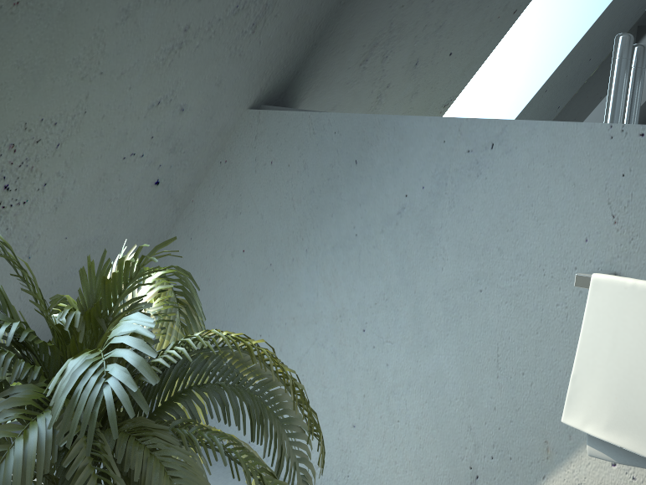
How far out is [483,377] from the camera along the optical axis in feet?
6.67

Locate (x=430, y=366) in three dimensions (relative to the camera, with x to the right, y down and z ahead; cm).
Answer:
(31, 36, 214)

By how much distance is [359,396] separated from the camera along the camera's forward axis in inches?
90.6

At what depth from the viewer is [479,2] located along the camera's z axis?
2.16 meters

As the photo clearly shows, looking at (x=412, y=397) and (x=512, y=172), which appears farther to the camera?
(x=412, y=397)

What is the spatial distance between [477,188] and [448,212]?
4.3 inches

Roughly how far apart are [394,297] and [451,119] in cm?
55

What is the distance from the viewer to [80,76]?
208 centimetres

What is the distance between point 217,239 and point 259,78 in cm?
59

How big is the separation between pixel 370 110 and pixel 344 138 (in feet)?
0.52

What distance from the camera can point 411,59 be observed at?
2306 millimetres

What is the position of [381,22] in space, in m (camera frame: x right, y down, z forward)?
(0.19, -0.70, 2.38)

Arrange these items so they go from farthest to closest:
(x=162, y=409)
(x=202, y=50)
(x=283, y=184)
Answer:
(x=283, y=184), (x=202, y=50), (x=162, y=409)

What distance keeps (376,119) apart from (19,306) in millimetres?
1416

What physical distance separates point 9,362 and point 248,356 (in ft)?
1.59

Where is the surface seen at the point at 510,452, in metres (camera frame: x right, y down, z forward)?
(0.51, 0.57, 1.98)

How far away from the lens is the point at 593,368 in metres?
1.64

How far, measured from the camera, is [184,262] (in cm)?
280

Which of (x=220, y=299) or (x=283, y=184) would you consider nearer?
(x=283, y=184)

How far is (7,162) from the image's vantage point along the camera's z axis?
2.15 metres

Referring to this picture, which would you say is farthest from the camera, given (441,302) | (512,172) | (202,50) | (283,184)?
(283,184)

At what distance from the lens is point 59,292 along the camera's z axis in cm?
272

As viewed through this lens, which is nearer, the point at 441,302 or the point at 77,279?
the point at 441,302
